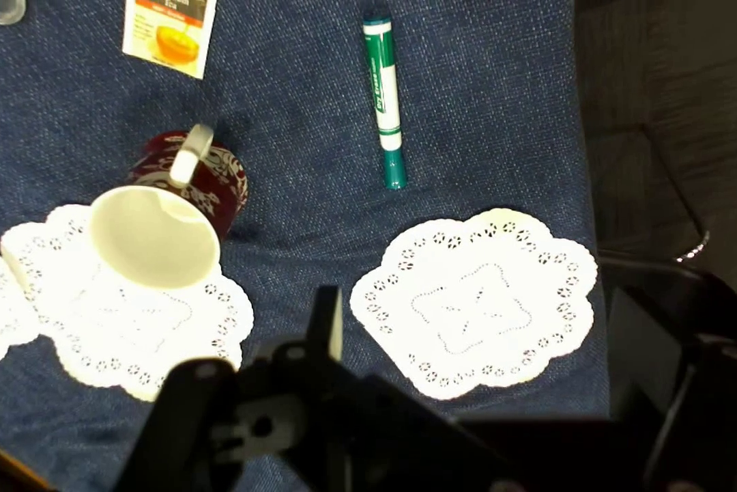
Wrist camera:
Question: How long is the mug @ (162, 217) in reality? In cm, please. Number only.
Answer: 12.5

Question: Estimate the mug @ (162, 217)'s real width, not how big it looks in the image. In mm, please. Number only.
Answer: 81

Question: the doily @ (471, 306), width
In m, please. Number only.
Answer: 0.238

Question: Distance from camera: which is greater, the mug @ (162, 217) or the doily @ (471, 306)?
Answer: doily

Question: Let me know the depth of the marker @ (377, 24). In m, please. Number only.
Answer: 0.339

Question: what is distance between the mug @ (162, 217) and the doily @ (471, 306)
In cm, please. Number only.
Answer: 30.4

